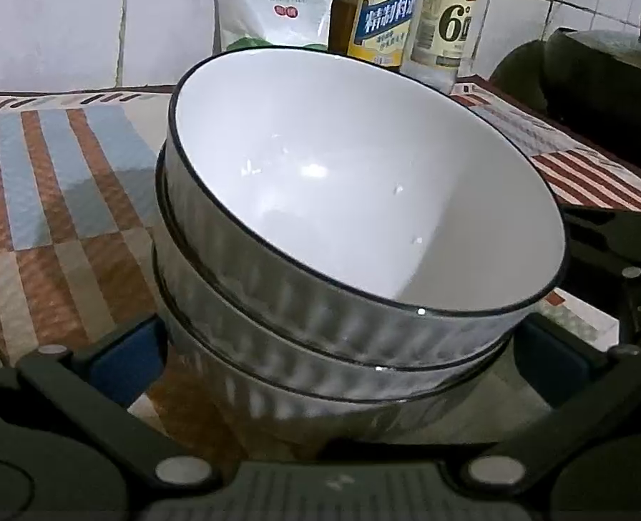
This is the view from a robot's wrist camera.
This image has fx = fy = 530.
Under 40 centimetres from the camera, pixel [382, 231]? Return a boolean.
true
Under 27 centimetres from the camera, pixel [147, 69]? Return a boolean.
false
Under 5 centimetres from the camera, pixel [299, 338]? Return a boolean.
false
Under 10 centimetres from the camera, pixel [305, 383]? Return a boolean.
false
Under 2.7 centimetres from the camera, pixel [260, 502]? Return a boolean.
false
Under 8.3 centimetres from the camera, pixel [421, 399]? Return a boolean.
false
